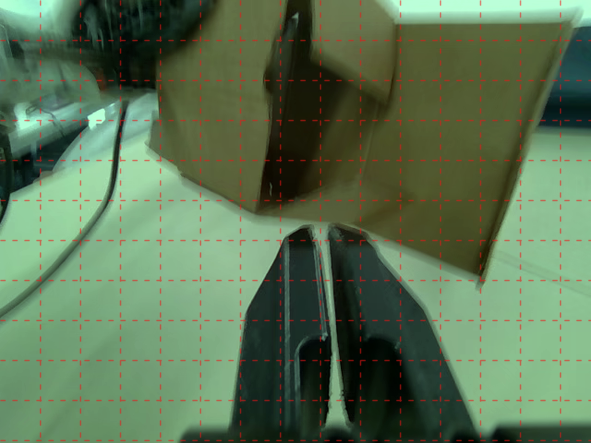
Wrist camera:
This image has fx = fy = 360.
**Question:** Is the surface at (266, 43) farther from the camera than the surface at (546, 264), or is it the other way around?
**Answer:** the surface at (546, 264)

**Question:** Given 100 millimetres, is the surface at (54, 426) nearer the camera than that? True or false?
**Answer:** false

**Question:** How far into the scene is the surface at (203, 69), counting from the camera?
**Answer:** 128 millimetres

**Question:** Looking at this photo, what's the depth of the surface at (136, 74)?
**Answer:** 152 millimetres

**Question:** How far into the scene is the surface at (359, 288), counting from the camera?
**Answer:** 69 millimetres

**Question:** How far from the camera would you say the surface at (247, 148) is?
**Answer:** 121 millimetres

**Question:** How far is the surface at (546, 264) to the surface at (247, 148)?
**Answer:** 235 millimetres

